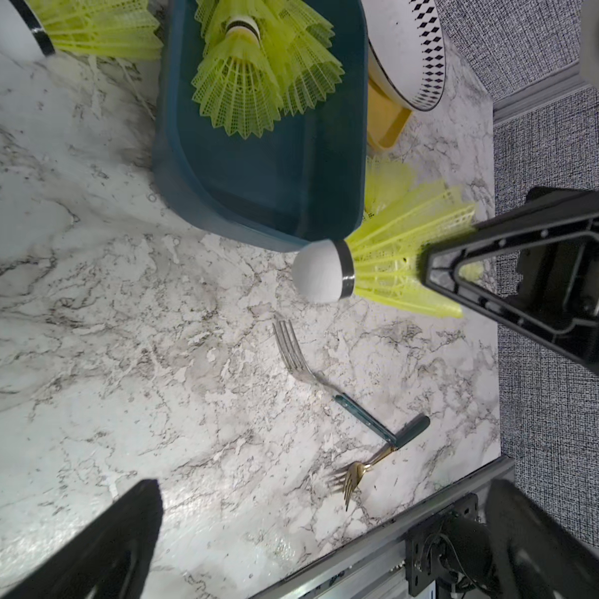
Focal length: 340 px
1. For my lab report, what is the width of the neon yellow shuttlecock at 235,82?
Roughly 2.3 in.
2. Estimate how far from the lens the neon yellow shuttlecock at 235,82 is.
Roughly 9.2 in.
